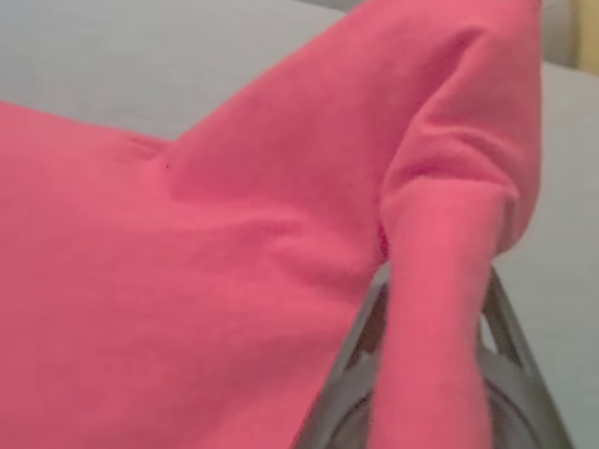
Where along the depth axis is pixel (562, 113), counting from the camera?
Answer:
approx. 11.6 in
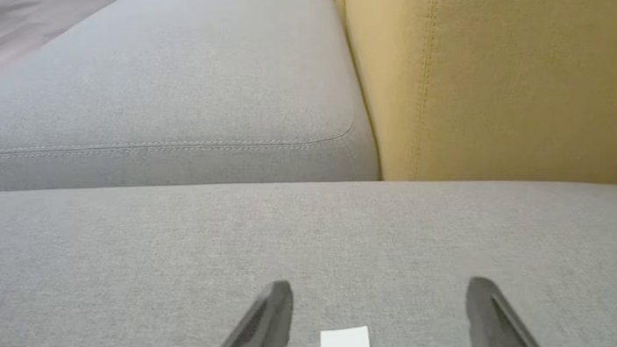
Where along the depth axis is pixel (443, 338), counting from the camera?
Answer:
approx. 8.4 in
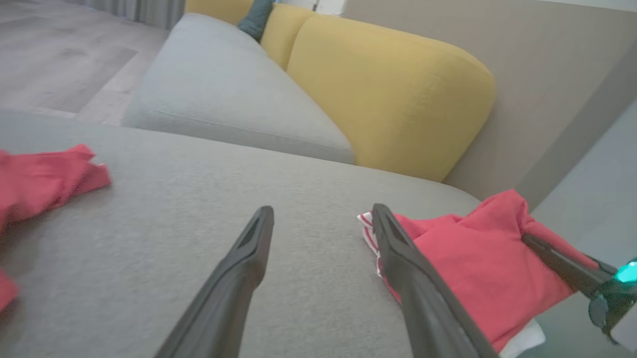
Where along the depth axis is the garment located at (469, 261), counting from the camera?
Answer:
approx. 9.7 in
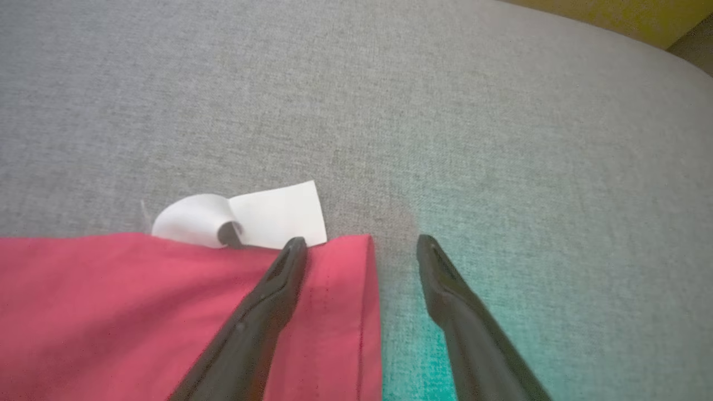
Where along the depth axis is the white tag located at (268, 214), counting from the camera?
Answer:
approx. 4.2 in
